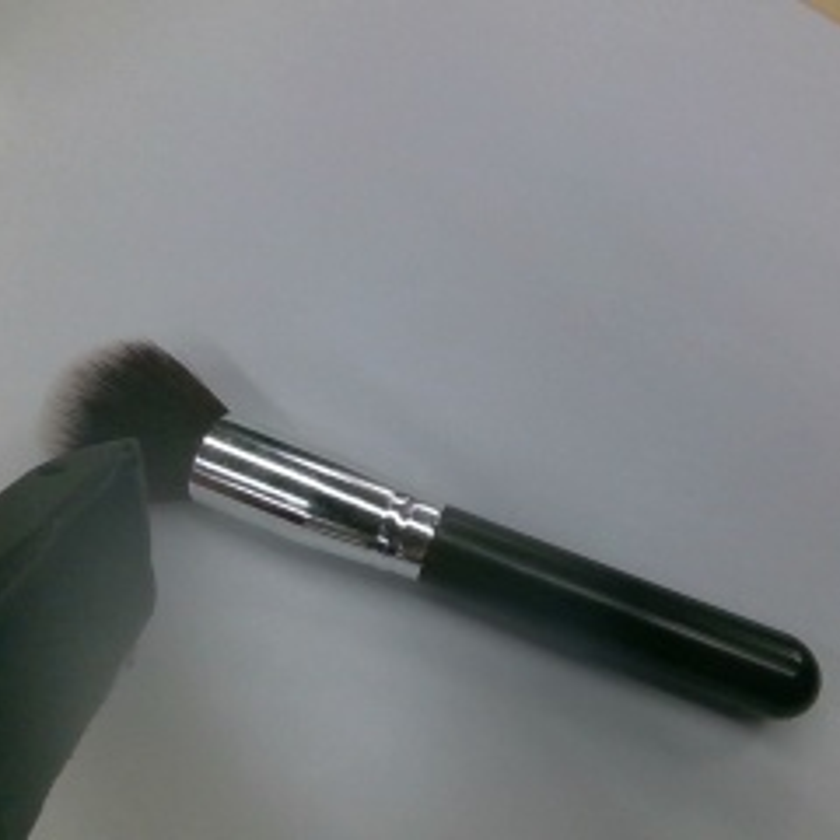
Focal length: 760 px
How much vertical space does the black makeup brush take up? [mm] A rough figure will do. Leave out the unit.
25
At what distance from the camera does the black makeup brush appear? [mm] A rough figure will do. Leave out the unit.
145
